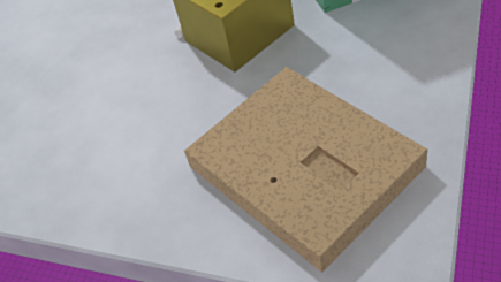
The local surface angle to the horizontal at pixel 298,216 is 0 deg.
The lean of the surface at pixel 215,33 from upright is 0 deg.
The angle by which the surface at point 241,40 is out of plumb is 0 deg.
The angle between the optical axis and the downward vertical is 41 deg.
